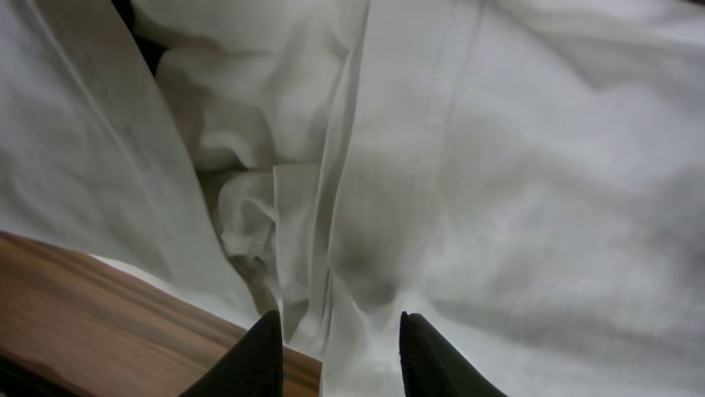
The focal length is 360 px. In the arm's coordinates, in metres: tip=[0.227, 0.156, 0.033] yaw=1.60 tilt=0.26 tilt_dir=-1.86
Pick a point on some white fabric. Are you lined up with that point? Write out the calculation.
White fabric: pixel (444, 145)
Where the gripper would land: (367, 280)
Error right in the picture ≈ 0.020 m
Error up in the picture ≈ 0.043 m
Picture right, in the arm's axes = (cos(yaw), sin(yaw)) = (cos(1.60), sin(1.60)) = (-0.029, 1.000)
Picture up, in the arm's axes = (-sin(yaw), cos(yaw)) = (-1.000, -0.029)
Move = error right × picture right + error up × picture up = 0.020 × (-0.029, 1.000) + 0.043 × (-1.000, -0.029) = (-0.044, 0.019) m
New position = tip + move = (0.227, 0.156) + (-0.044, 0.019) = (0.183, 0.175) m
Distance to move = √((-0.044)² + 0.019²) = 0.048 m
Lined up (within 0.02 m)? 0.048 ≥ 0.02, so no
